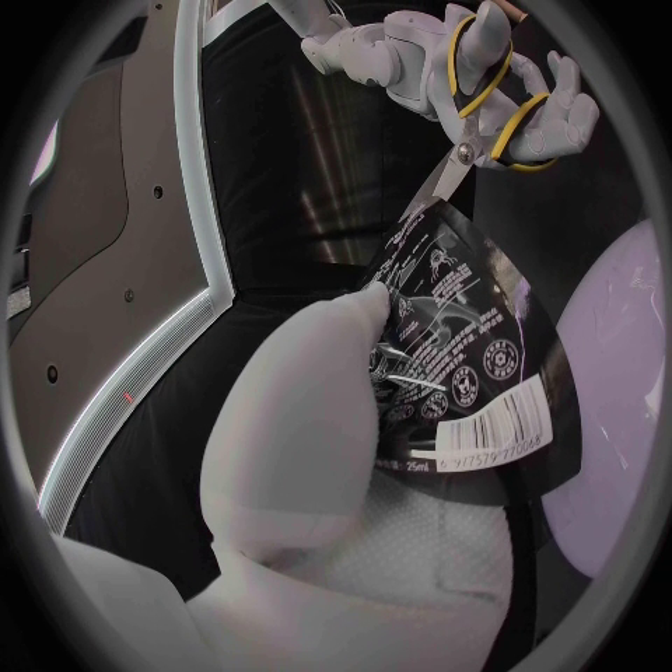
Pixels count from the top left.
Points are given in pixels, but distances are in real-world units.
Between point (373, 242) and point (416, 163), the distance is 45.4 cm.
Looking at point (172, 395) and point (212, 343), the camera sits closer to point (172, 395).
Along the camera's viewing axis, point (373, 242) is 110.2 cm out.
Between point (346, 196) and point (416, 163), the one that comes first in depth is point (416, 163).
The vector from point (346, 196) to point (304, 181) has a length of 27.5 cm.
